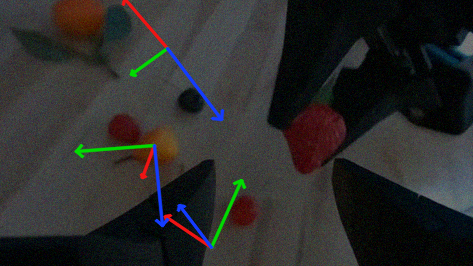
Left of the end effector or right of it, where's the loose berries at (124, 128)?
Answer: left
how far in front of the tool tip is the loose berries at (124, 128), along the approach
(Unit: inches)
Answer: 5.1 in
